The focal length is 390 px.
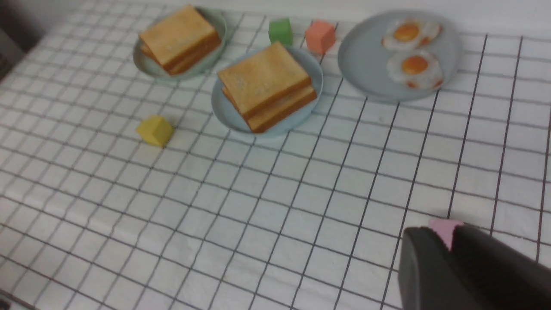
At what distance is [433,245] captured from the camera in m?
0.097

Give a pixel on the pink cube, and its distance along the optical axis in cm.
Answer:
(445, 227), 43.4 cm

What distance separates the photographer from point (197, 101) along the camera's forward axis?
2.274 feet

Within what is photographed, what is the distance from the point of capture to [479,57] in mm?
591

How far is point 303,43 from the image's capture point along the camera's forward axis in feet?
2.294

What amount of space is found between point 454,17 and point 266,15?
1.126ft

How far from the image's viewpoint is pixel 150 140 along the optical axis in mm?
644

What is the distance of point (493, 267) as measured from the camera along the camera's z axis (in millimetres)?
89

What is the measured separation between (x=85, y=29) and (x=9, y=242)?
20.54 inches

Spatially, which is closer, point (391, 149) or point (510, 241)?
point (510, 241)

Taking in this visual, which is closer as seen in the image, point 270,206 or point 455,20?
point 270,206

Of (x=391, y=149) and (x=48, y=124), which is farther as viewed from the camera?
(x=48, y=124)

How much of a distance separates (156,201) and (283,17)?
0.415m

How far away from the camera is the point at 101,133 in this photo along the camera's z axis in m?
0.710

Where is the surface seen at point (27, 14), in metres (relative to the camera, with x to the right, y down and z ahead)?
(-0.707, -0.407, 1.077)

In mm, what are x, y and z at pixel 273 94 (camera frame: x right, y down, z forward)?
(-15, -102, 585)

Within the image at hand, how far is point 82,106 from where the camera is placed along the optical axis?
76.3cm

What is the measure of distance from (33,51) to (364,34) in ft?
2.522
